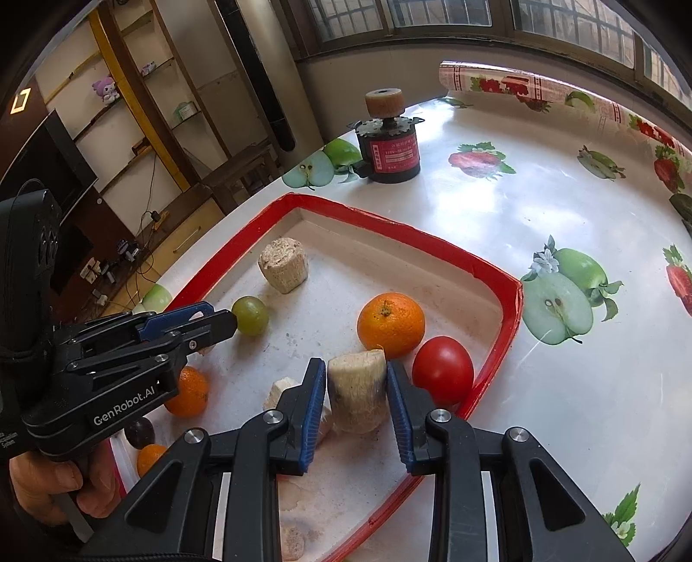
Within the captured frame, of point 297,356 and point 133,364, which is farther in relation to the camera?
point 297,356

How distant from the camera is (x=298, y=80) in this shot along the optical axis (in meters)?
1.283

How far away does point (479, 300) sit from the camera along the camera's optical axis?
5.77 inches

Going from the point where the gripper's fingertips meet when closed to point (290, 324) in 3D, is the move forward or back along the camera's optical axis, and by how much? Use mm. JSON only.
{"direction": "forward", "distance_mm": 44}

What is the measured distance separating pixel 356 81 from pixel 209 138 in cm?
104.1

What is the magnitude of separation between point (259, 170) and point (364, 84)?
0.831 meters

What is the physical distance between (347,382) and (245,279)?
0.149 meters

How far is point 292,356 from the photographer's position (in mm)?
160

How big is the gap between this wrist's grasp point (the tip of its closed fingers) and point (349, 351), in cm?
2.5

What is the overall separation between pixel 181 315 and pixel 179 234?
1.558 meters

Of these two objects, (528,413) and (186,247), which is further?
(186,247)

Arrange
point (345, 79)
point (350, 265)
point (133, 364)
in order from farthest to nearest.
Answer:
point (345, 79) → point (350, 265) → point (133, 364)

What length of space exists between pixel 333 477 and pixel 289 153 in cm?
191.3

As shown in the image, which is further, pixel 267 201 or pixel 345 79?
pixel 345 79

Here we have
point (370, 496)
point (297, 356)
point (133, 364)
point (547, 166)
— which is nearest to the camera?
point (133, 364)

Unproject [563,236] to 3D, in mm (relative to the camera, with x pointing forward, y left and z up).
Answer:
(159, -168, 49)

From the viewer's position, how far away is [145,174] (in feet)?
4.092

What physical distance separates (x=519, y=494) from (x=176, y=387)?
4.98 inches

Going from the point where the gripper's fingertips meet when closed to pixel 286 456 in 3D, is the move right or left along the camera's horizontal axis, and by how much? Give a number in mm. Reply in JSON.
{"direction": "left", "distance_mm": 19}

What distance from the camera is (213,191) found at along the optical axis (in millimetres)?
1233

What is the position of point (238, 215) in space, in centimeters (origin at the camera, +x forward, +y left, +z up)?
(23.9, 11.4, 8.1)

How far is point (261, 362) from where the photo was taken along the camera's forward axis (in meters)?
0.162

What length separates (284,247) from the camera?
177mm

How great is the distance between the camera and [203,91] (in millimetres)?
1153

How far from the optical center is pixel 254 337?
17.5cm

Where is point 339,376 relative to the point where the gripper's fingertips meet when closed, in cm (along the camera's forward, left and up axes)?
(-2.4, 0.6, 0.5)

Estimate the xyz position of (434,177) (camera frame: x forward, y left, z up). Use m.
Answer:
(0.233, -0.079, 0.117)
